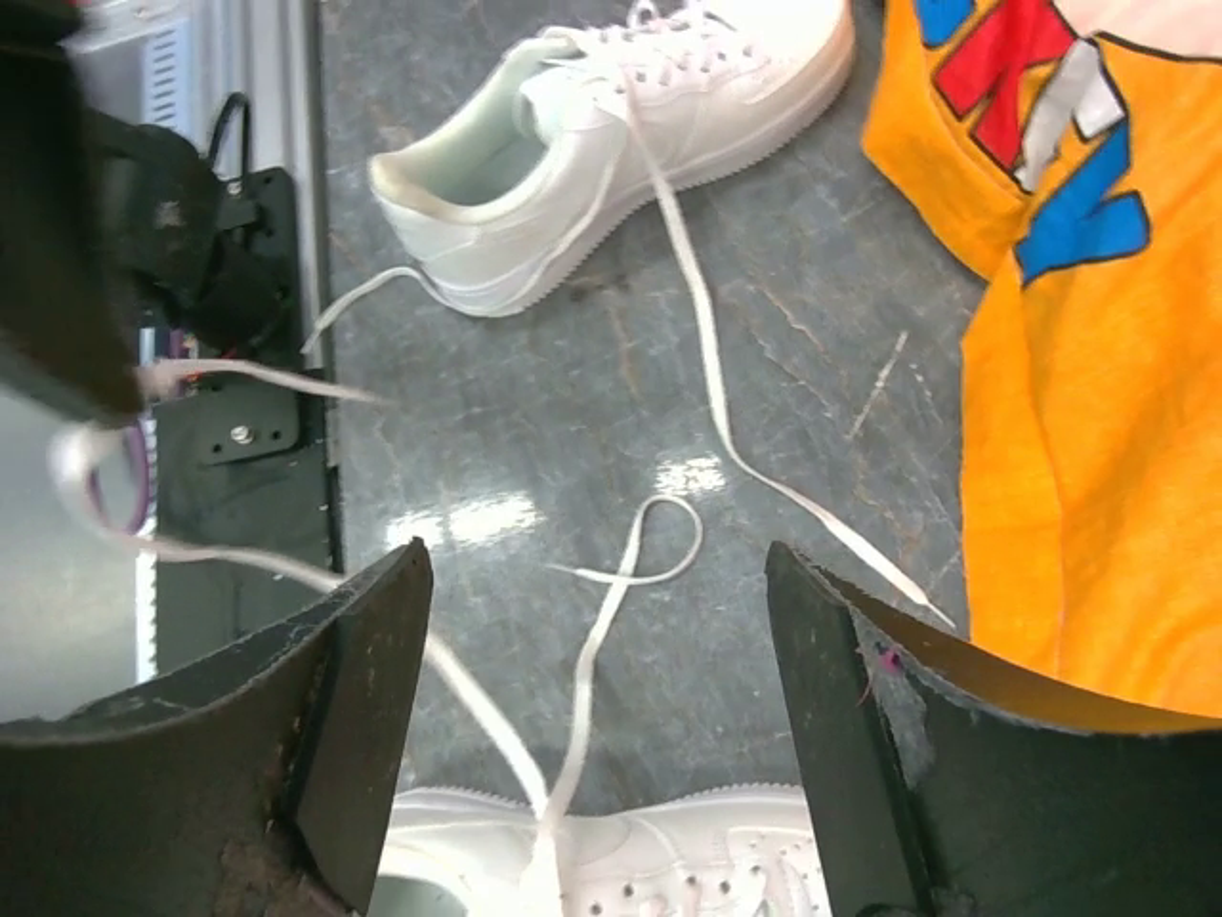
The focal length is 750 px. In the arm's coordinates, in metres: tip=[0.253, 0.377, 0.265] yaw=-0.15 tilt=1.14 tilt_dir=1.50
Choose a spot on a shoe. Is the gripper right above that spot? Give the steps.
Shoe: pixel (728, 851)
Going straight down, the gripper lands at: (681, 625)
Gap right in the picture: about 0.020 m
Gap up in the picture: about -0.093 m
Picture right, in the arm's axes = (cos(yaw), sin(yaw)) = (cos(-0.15), sin(-0.15)) = (0.989, -0.149)
Picture up, in the arm's axes = (-sin(yaw), cos(yaw)) = (0.149, 0.989)
Move = gap right * picture right + gap up * picture up = 0.020 * (0.989, -0.149) + (-0.093) * (0.149, 0.989) = (0.006, -0.095) m
Goal = tip + move = (0.253, 0.377) + (0.006, -0.095) = (0.259, 0.282) m
Distance to move = sqrt(0.006^2 + (-0.095)^2) = 0.095 m
Lined up (within 0.02 m)? 0.095 >= 0.02, so no
